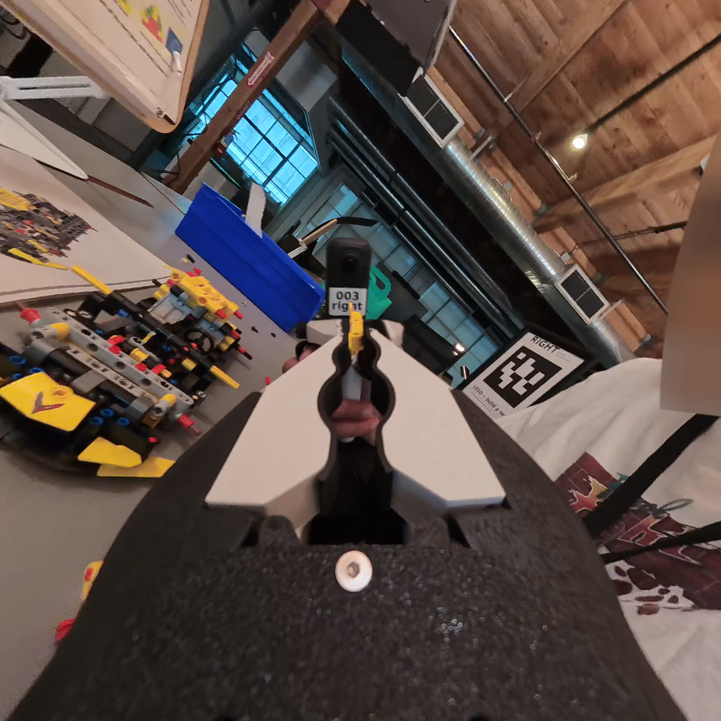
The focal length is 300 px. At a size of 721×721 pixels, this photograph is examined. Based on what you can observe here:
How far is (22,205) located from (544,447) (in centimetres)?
55.9

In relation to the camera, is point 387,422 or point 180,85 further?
point 180,85

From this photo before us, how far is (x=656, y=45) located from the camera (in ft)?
6.684

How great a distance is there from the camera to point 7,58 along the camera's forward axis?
245.9cm

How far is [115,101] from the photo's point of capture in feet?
12.803

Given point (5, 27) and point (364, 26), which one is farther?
point (5, 27)

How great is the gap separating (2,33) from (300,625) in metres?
4.353

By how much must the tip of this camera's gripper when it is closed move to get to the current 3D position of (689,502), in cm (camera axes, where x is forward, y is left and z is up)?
(6.9, -24.1, -11.9)

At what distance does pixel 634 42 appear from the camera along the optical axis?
6.910 ft

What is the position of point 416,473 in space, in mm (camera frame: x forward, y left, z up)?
(70, -13, -26)

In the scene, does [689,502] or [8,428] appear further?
[689,502]

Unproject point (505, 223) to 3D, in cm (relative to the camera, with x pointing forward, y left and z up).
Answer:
(349.6, -167.3, 158.6)

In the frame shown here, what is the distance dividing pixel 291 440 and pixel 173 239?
0.576 meters

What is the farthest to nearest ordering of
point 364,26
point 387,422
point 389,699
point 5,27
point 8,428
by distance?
1. point 5,27
2. point 364,26
3. point 8,428
4. point 387,422
5. point 389,699

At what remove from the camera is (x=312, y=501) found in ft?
0.229

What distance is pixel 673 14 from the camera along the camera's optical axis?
6.155 feet

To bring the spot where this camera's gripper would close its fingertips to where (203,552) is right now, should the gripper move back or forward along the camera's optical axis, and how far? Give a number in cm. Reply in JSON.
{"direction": "back", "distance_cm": 9.7}

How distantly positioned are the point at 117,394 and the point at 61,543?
0.066m

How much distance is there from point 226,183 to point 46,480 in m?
5.780

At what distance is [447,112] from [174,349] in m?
3.987

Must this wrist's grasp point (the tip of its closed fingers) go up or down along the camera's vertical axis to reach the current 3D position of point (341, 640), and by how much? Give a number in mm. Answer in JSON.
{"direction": "down", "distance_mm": 54}

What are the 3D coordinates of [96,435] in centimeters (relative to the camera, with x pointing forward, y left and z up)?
(14.4, 12.6, -3.6)

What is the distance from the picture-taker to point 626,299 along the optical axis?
381.9cm

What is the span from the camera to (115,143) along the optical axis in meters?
3.946

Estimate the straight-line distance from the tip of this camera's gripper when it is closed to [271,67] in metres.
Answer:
4.991

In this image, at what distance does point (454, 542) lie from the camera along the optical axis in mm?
60

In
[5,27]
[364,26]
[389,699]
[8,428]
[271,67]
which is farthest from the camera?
[271,67]
